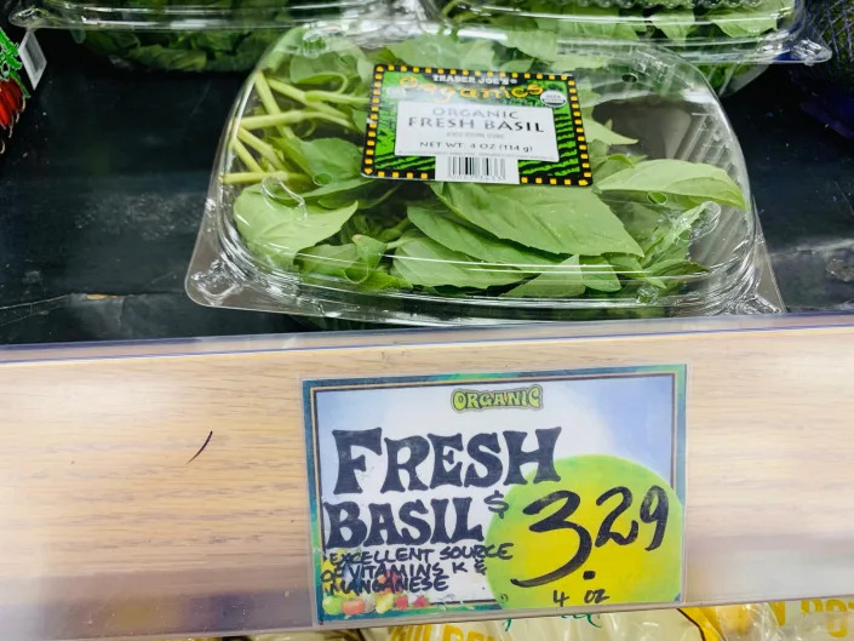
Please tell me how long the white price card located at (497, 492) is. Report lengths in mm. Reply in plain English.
112 mm.
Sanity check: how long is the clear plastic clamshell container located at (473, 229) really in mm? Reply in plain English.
190 mm, roughly.
